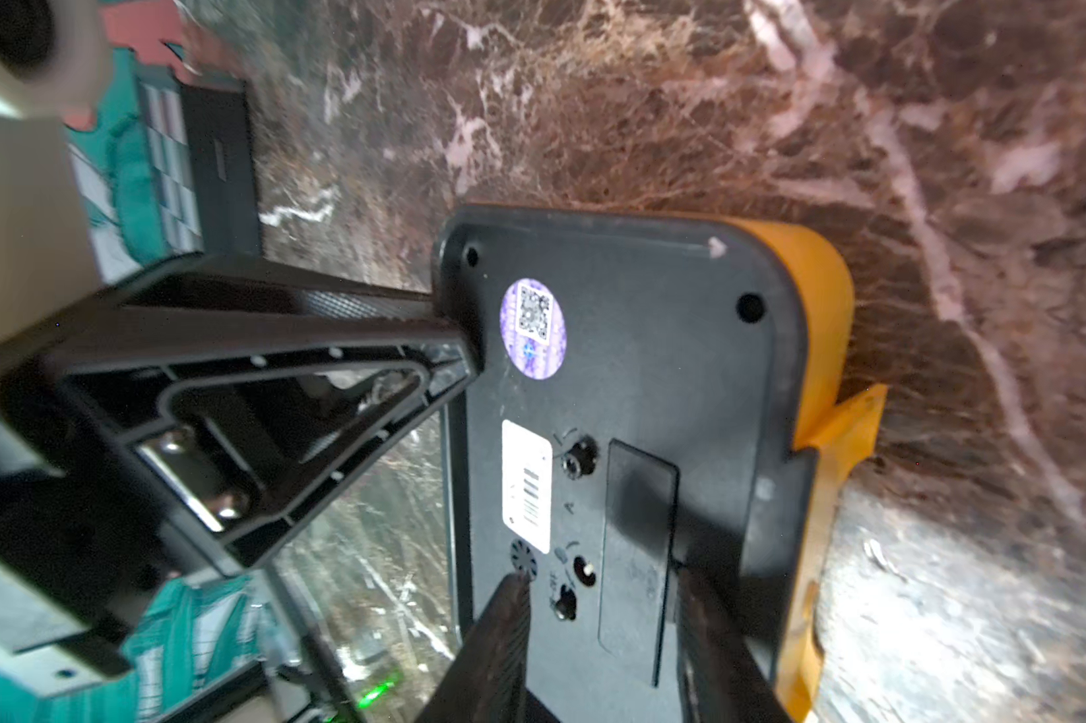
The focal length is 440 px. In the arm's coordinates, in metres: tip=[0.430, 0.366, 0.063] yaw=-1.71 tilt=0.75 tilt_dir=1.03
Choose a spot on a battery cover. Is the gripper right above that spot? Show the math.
Battery cover: at (640, 533)
Spot straight below the gripper: (627, 568)
Gap right in the picture ≈ 0.004 m
Gap up in the picture ≈ 0.010 m
Picture right, in the arm's axes = (cos(yaw), sin(yaw)) = (cos(-1.71), sin(-1.71)) = (-0.139, -0.990)
Picture up, in the arm's axes = (-sin(yaw), cos(yaw)) = (0.990, -0.139)
Move = gap right · picture right + gap up · picture up = 0.004 · (-0.139, -0.990) + 0.010 · (0.990, -0.139) = (0.009, -0.005) m
Target = tip + move = (0.430, 0.366) + (0.009, -0.005) = (0.439, 0.361) m
Length of the move = √(0.009² + (-0.005)²) = 0.010 m
Lined up (within 0.02 m)? 0.010 < 0.02, so yes
